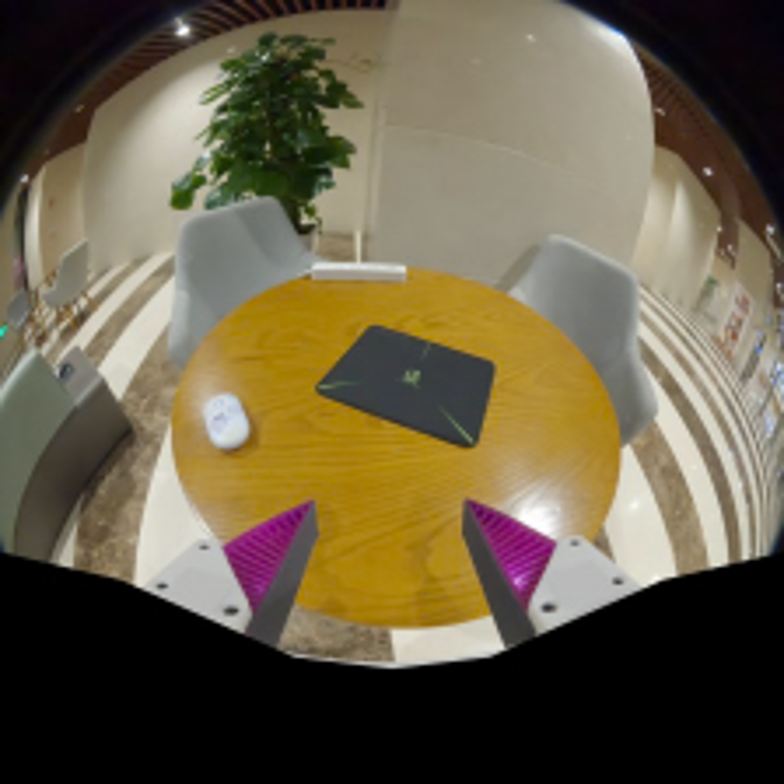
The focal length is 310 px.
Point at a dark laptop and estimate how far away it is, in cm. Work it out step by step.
Location: (425, 376)
Endpoints: (340, 359), (483, 406)
Apparent size = √((483 - 340)² + (406 - 359)²) = 151 px
Real size ≈ 23.9 cm
Depth = focal length × real size / apparent size = 310 × 23.9 / 151 = 49.1 cm
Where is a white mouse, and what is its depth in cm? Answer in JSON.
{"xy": [225, 421], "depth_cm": 35.9}
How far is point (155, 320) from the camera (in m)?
1.875
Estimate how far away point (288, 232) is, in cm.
112.4
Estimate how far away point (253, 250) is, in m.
1.090
